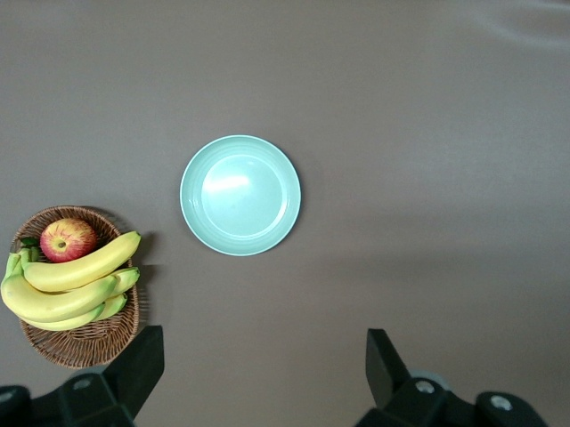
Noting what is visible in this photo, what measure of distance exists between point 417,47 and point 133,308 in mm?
648

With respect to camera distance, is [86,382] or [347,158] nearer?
[86,382]

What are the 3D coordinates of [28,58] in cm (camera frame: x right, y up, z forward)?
(-43.5, 26.7, 57.4)

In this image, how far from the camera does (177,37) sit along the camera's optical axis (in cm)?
57.1

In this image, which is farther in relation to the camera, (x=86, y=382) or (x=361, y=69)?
(x=361, y=69)

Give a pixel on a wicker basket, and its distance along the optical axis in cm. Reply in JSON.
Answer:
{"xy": [81, 345], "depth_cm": 59.7}

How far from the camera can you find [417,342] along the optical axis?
60.9cm

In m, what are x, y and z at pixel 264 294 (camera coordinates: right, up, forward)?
(-0.041, -0.134, 0.603)

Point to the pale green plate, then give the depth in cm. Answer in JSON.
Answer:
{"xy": [241, 197], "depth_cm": 58.5}

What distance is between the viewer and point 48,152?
1.921 feet

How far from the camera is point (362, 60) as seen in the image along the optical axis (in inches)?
22.61

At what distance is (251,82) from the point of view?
0.577m

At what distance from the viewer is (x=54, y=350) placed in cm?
58.7

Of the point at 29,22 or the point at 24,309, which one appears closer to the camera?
the point at 24,309

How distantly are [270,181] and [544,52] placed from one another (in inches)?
19.99

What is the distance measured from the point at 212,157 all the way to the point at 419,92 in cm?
36.5

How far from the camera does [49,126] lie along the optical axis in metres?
0.582

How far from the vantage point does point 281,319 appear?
1.989 feet

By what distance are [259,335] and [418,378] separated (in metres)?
0.530
